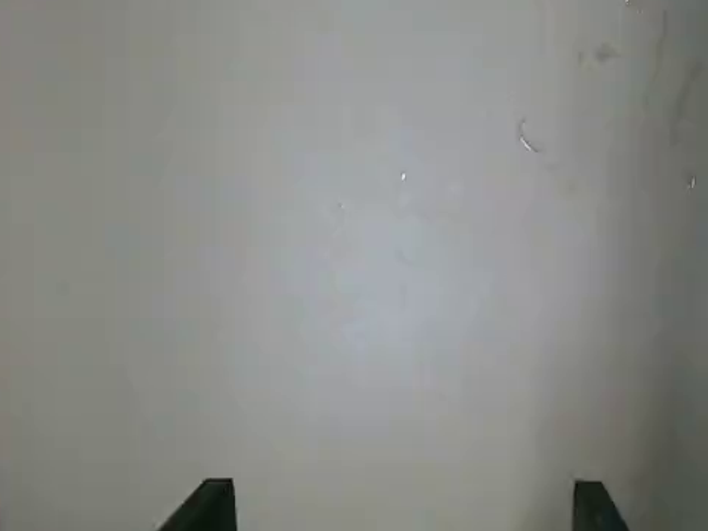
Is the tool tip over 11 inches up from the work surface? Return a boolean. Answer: True.
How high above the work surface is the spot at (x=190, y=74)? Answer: Approx. 0.0 inches.
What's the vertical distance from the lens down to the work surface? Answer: Approx. 23.4 inches.
